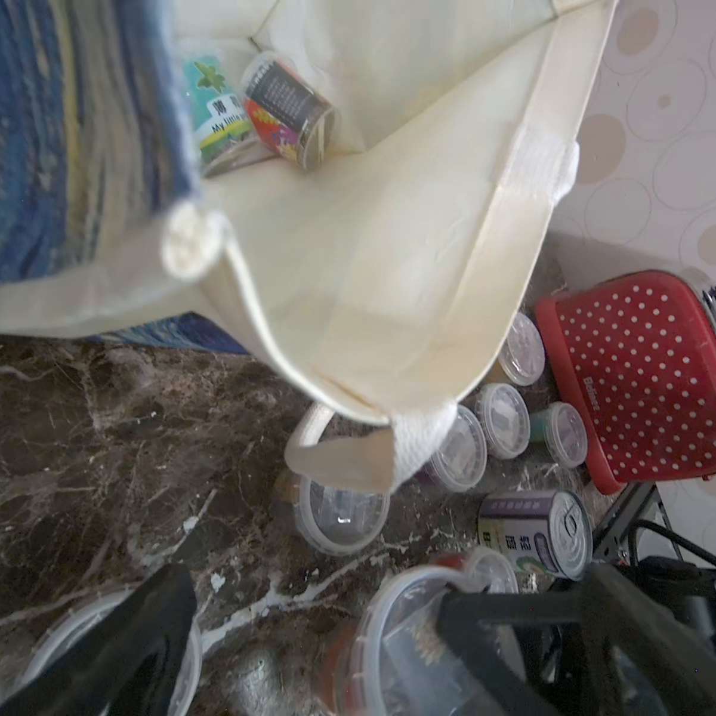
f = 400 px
After rotating the image 360 degrees, is the teal seed jar at (x=215, y=105) on the left or right of the purple-labelled jar at (x=536, y=532)? Left
To extend this photo's scene beyond the purple-labelled jar at (x=536, y=532), continuing away from the gripper, should I add canvas on the left or right edge? Right
